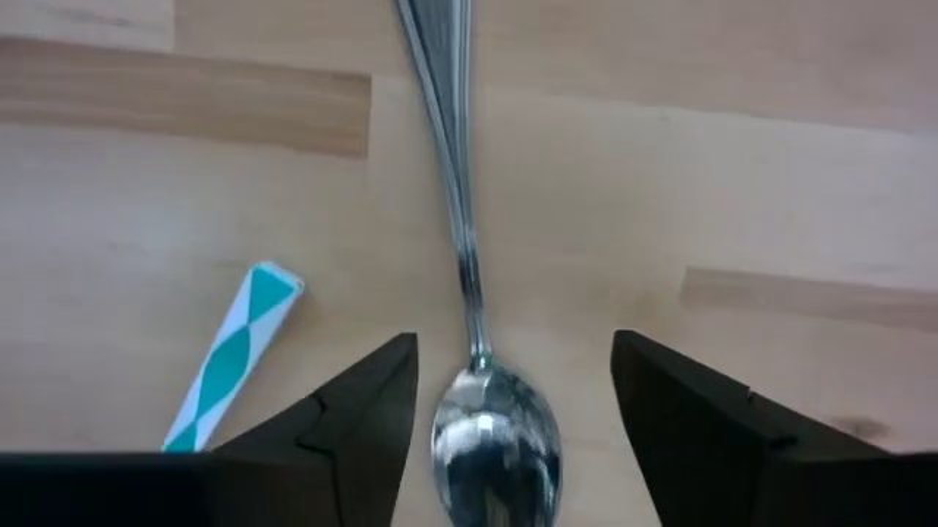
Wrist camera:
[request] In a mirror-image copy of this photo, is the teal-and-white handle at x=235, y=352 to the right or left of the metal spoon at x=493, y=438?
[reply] right
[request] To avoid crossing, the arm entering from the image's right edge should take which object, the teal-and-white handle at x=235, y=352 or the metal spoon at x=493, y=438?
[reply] the metal spoon
